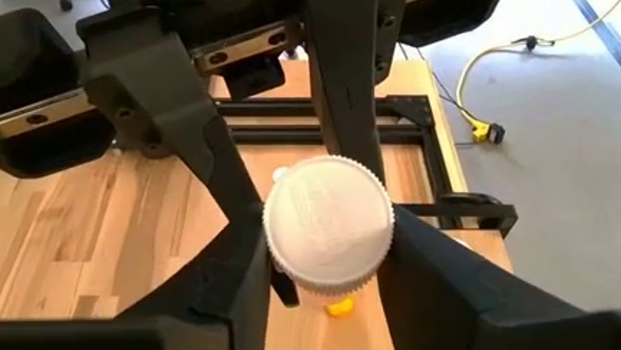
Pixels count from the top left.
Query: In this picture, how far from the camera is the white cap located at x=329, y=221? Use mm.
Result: About 91 mm
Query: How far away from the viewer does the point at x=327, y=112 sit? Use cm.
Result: About 14.2 cm
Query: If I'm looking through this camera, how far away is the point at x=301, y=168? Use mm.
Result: About 94 mm
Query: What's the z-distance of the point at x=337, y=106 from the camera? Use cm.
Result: About 14.0 cm
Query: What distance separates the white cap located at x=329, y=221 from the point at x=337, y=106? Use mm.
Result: About 57 mm
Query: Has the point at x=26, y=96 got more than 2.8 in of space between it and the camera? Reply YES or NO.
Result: YES
